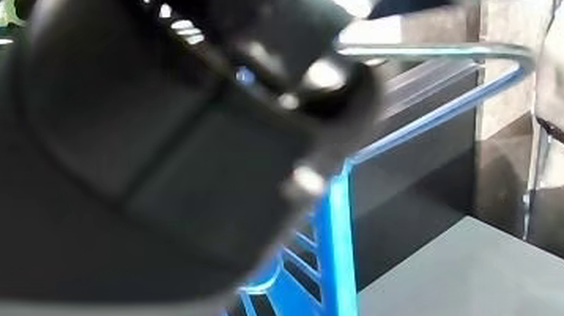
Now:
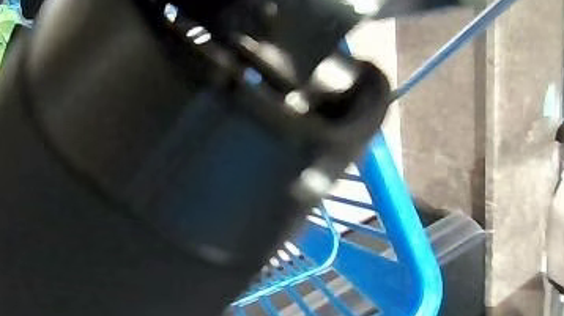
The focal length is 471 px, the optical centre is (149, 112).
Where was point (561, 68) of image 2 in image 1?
out of view
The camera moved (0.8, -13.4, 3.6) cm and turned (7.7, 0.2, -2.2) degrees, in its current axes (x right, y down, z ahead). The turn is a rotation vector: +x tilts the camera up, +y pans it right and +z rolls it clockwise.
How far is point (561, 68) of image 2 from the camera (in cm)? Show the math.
Match in image 1: out of view, so can't triangulate
Depth by eye ≈ 71.2 cm
